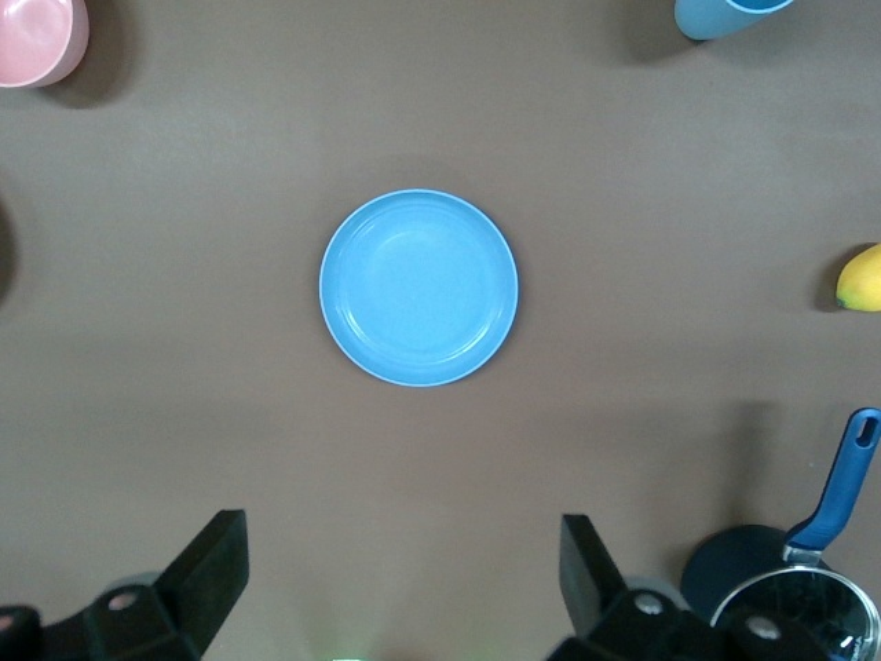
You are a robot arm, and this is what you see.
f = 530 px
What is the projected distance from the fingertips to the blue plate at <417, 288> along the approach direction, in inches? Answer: Approx. 15.6 in.
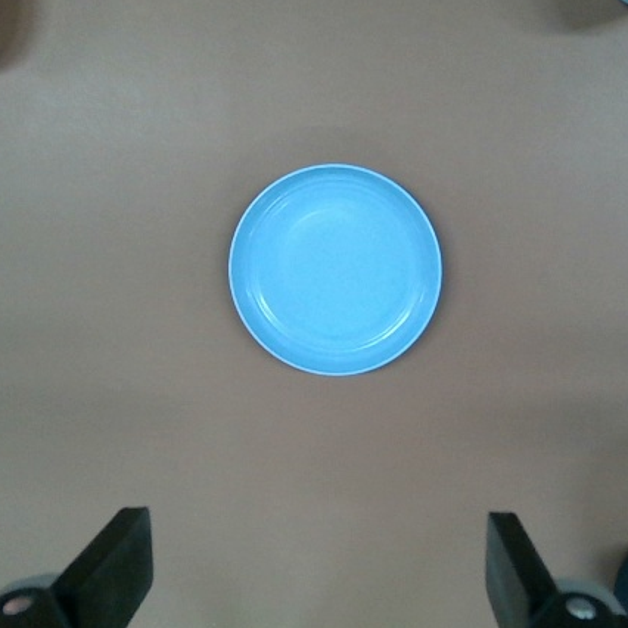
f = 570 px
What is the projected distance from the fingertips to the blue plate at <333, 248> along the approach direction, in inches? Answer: Approx. 15.5 in.
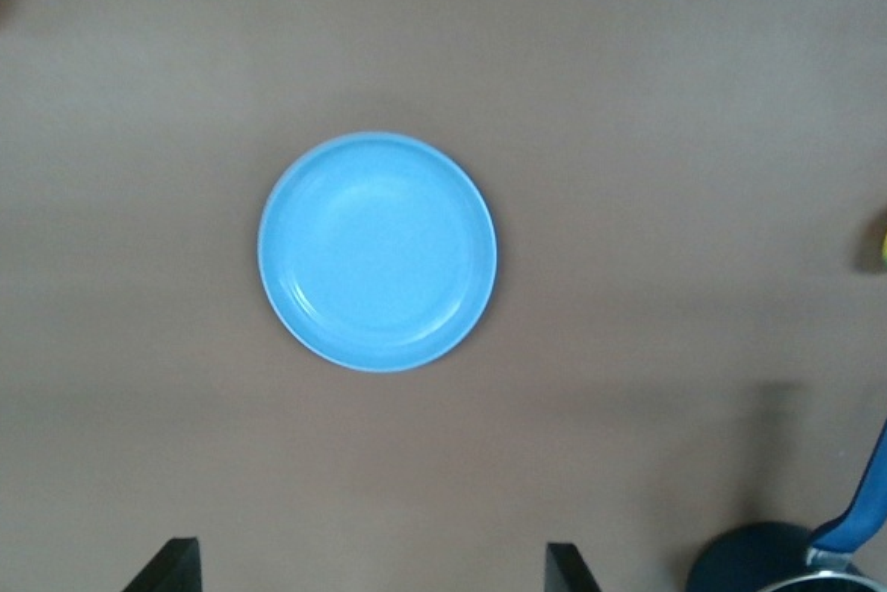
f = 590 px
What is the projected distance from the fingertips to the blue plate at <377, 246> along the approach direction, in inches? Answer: Approx. 13.9 in.
